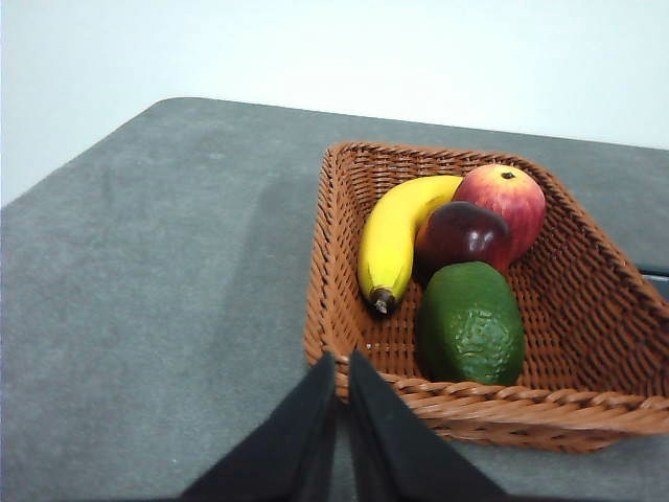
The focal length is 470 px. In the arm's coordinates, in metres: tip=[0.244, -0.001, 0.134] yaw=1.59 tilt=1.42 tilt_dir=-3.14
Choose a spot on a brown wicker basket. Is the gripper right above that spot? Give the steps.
Brown wicker basket: pixel (585, 315)
Where the gripper would land: below the image
Offset right in the image ≈ 0.159 m
Offset up in the image ≈ 0.146 m
Image right, in the arm's axes = (cos(yaw), sin(yaw)) = (cos(1.59), sin(1.59)) = (-0.019, 1.000)
Image up, in the arm's axes = (-sin(yaw), cos(yaw)) = (-1.000, -0.019)
Move = offset right × image right + offset up × image up = 0.159 × (-0.019, 1.000) + 0.146 × (-1.000, -0.019) = (-0.149, 0.156) m
New position = tip + move = (0.244, -0.001) + (-0.149, 0.156) = (0.095, 0.155) m
Distance to move = √((-0.149)² + 0.156²) = 0.216 m
Lined up (within 0.02 m)? 0.216 ≥ 0.02, so no
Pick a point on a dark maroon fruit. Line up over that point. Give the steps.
Dark maroon fruit: pixel (466, 232)
Where the gripper would land: below the image
Offset right in the image ≈ 0.083 m
Offset up in the image ≈ 0.175 m
Image right, in the arm's axes = (cos(yaw), sin(yaw)) = (cos(1.59), sin(1.59)) = (-0.019, 1.000)
Image up, in the arm's axes = (-sin(yaw), cos(yaw)) = (-1.000, -0.019)
Move = offset right × image right + offset up × image up = 0.083 × (-0.019, 1.000) + 0.175 × (-1.000, -0.019) = (-0.177, 0.080) m
New position = tip + move = (0.244, -0.001) + (-0.177, 0.080) = (0.067, 0.079) m
Distance to move = √((-0.177)² + 0.080²) = 0.194 m
Already lined up (within 0.02 m)? 0.194 ≥ 0.02, so no
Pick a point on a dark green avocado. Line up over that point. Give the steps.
Dark green avocado: pixel (473, 325)
Where the gripper would land: below the image
Offset right in the image ≈ 0.071 m
Offset up in the image ≈ 0.098 m
Image right, in the arm's axes = (cos(yaw), sin(yaw)) = (cos(1.59), sin(1.59)) = (-0.019, 1.000)
Image up, in the arm's axes = (-sin(yaw), cos(yaw)) = (-1.000, -0.019)
Move = offset right × image right + offset up × image up = 0.071 × (-0.019, 1.000) + 0.098 × (-1.000, -0.019) = (-0.099, 0.069) m
New position = tip + move = (0.244, -0.001) + (-0.099, 0.069) = (0.145, 0.068) m
Distance to move = √((-0.099)² + 0.069²) = 0.121 m
Already lined up (within 0.02 m)? 0.121 ≥ 0.02, so no
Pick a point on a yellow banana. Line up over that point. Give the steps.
Yellow banana: pixel (392, 238)
Where the gripper would land: below the image
Offset right in the image ≈ 0.039 m
Offset up in the image ≈ 0.188 m
Image right, in the arm's axes = (cos(yaw), sin(yaw)) = (cos(1.59), sin(1.59)) = (-0.019, 1.000)
Image up, in the arm's axes = (-sin(yaw), cos(yaw)) = (-1.000, -0.019)
Move = offset right × image right + offset up × image up = 0.039 × (-0.019, 1.000) + 0.188 × (-1.000, -0.019) = (-0.189, 0.035) m
New position = tip + move = (0.244, -0.001) + (-0.189, 0.035) = (0.055, 0.034) m
Distance to move = √((-0.189)² + 0.035²) = 0.192 m
Already lined up (within 0.02 m)? 0.192 ≥ 0.02, so no
